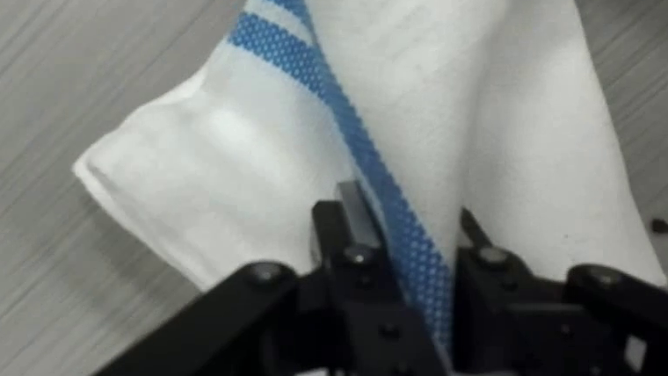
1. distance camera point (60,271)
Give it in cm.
Roughly 21.4 centimetres.
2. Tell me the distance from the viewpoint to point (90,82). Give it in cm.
Roughly 19.8 centimetres.
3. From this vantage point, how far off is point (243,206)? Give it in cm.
18.5 centimetres from the camera.
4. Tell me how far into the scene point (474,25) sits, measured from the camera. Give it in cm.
The depth is 14.7 centimetres.
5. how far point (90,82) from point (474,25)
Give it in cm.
Just about 12.0 centimetres.
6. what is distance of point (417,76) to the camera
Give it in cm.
14.6 centimetres from the camera.
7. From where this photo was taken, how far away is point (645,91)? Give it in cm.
19.7 centimetres.
